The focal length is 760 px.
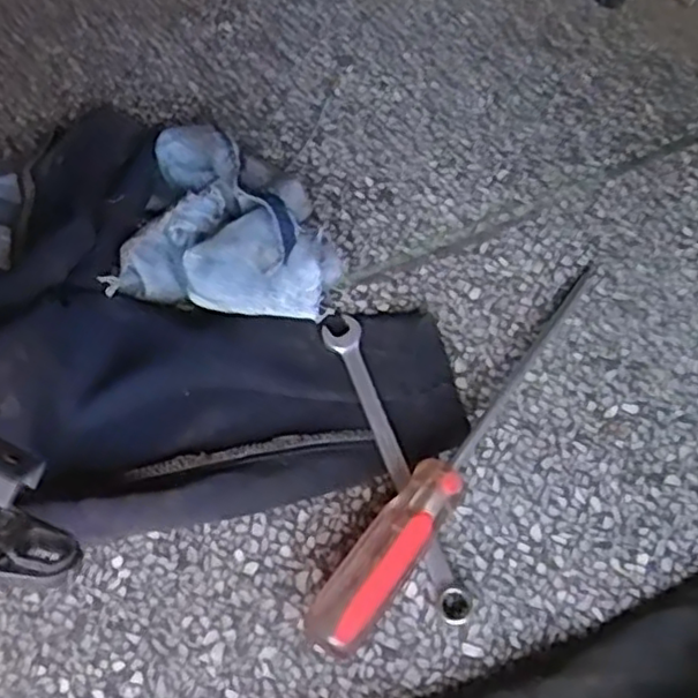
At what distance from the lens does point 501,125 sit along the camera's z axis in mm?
463

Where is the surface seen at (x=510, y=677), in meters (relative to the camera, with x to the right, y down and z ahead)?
(0.068, 0.138, 0.324)

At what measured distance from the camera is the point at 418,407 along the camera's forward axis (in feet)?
1.239

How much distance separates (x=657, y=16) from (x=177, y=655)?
1.609ft

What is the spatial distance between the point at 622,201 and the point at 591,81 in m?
0.095

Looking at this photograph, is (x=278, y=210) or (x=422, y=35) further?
(x=422, y=35)

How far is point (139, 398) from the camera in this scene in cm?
37.0

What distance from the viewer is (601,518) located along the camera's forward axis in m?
0.360

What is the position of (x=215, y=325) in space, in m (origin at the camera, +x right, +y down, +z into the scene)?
(-0.068, -0.012, 0.382)

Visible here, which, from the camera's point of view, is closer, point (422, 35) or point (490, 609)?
point (490, 609)

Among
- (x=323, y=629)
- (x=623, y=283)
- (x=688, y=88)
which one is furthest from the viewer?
(x=688, y=88)

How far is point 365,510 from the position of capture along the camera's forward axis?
35.8 cm

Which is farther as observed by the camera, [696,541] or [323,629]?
[696,541]

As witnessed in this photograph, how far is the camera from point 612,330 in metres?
0.402

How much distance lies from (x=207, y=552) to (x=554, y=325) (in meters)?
0.209

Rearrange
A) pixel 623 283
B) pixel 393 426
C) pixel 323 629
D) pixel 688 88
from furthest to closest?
pixel 688 88, pixel 623 283, pixel 393 426, pixel 323 629

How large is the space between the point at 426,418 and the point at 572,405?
0.074 meters

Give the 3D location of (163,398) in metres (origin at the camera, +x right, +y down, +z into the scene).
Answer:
(-0.091, 0.024, 0.370)

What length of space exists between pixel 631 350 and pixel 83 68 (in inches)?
14.70

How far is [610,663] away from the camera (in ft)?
1.059

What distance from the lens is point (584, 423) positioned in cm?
37.9

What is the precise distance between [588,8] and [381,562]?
15.55 inches

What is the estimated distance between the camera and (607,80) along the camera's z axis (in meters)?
0.481
